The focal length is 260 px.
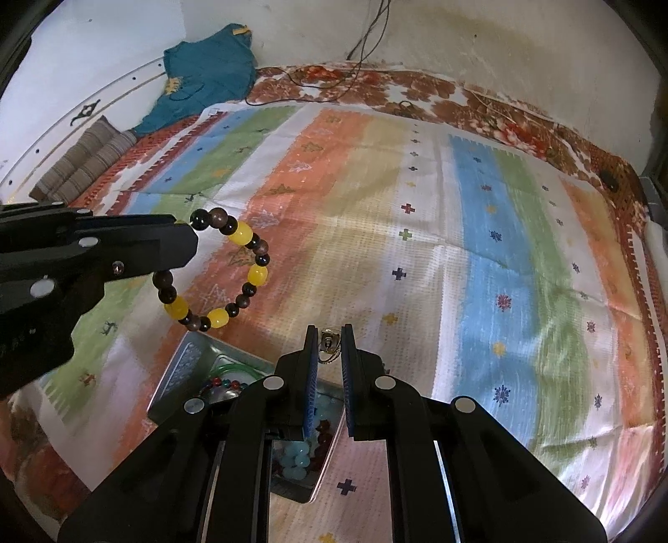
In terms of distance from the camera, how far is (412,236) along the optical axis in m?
0.31

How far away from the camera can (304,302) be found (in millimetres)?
272

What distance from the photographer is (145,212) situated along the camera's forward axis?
0.36m

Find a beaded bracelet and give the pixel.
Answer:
(234, 271)

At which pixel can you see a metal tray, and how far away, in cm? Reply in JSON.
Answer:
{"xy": [175, 376], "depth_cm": 16.9}

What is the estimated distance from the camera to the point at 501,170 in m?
0.43

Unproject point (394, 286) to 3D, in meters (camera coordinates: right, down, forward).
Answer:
(0.068, 0.015, 0.280)

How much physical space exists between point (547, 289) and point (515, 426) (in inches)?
7.77

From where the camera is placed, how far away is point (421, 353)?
22.7 centimetres

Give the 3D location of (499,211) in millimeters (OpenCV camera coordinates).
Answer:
(275, -101, 351)

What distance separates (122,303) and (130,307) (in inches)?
0.79

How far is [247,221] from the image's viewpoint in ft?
1.12

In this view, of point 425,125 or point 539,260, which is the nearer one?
point 539,260

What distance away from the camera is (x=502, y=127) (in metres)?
0.54

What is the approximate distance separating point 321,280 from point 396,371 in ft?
0.42

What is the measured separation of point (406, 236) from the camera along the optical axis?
0.31 m

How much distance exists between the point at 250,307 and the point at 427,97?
0.74m

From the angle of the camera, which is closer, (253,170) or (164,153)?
(253,170)

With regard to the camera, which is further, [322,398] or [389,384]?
[322,398]
